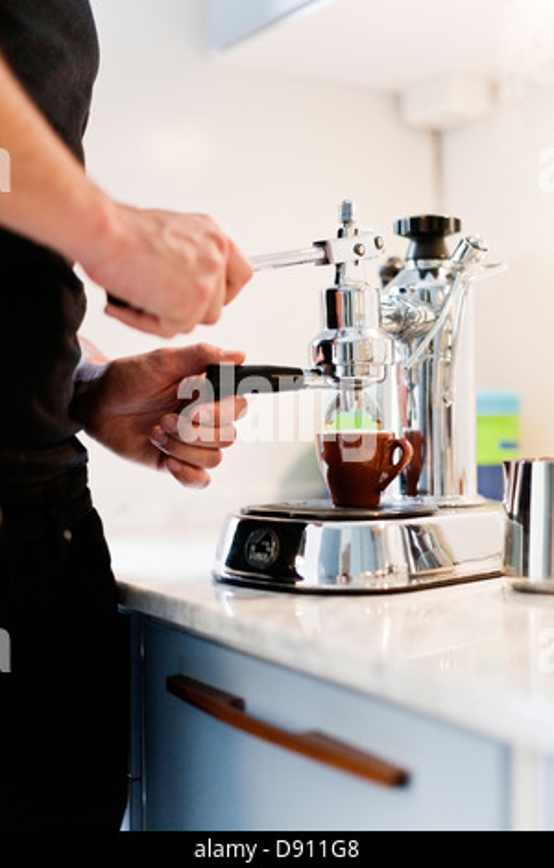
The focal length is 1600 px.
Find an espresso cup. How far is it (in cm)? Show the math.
Pixel: (361, 464)
Opposite edges: (324, 473), (412, 451)
Size in pixels = sqrt((412 - 324)**2 + (473 - 451)**2) = 91 px
Real size ~ 8.0 cm
Depth = focal length * real size / size in pixels = 1600 * 8.0 / 91 = 140.7 cm
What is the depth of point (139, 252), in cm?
117.0
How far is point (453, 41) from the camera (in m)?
1.92
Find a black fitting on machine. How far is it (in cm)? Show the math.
Pixel: (427, 235)
Opposite edges: (396, 233), (460, 229)
Size in pixels = sqrt((460 - 396)**2 + (233 - 229)**2) = 64 px
Real size ~ 6.3 cm
Depth = focal length * real size / size in pixels = 1600 * 6.3 / 64 = 157.5 cm
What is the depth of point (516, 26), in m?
1.85
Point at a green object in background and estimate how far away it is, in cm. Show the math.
Pixel: (497, 427)
Opposite edges: (495, 464), (497, 390)
Size in pixels = sqrt((497 - 495)**2 + (464 - 390)**2) = 74 px
Real size ~ 9.2 cm
Depth = focal length * real size / size in pixels = 1600 * 9.2 / 74 = 198.9 cm
